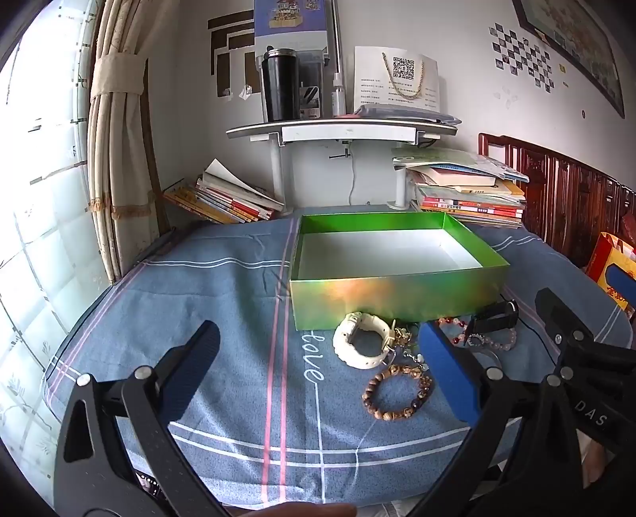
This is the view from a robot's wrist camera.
Between the spot at (206, 216) and the spot at (410, 373), the one lying at greater depth is the spot at (206, 216).
The spot at (315, 273) lies at roughly 39 cm from the camera.
The camera's distance to the spot at (392, 71) is greater than its distance to the spot at (125, 303) by 14 cm.
A straight line from the spot at (235, 185) to the spot at (206, 216) would be 12 cm long.
From the lens, the spot at (356, 147) is about 67 cm away.
The distance from the camera to the spot at (235, 185) is 56 cm.
